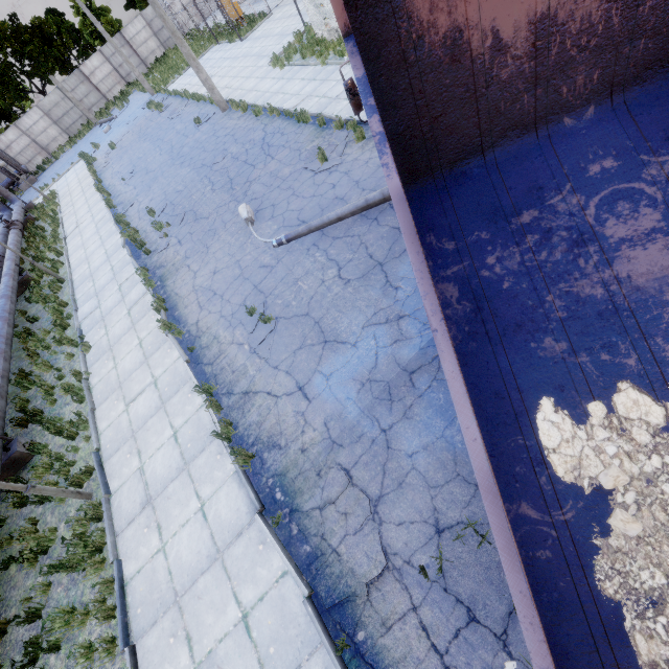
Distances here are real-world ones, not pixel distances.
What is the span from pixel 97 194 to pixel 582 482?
2667 cm

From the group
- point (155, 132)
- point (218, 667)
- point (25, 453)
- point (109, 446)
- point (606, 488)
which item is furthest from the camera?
point (155, 132)

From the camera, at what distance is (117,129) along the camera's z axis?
1133 inches

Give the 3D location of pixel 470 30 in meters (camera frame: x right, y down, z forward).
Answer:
(0.95, -2.12, 2.34)

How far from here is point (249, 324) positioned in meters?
8.38

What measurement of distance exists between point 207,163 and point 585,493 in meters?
17.5

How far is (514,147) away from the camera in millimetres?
2922

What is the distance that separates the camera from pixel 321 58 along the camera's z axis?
14.9m

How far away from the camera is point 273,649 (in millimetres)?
4719

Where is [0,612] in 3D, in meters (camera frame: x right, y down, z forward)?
(-7.24, 6.02, 7.25)

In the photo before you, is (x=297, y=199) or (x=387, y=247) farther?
(x=297, y=199)

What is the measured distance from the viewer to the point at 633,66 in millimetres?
2527

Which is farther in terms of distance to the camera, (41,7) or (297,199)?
(41,7)

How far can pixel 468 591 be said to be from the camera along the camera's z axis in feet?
13.4

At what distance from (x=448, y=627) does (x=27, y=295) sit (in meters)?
22.1

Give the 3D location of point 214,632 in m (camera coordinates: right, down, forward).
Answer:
(-1.85, 4.61, 5.16)

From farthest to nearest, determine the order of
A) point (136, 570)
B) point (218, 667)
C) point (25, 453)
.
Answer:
point (25, 453) > point (136, 570) > point (218, 667)

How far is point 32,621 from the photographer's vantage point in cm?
667

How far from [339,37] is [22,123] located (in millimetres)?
38194

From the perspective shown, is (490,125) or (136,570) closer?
(490,125)

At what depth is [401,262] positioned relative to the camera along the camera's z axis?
23.9 feet

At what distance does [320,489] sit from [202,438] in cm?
313

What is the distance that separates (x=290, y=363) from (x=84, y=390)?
7.41 meters
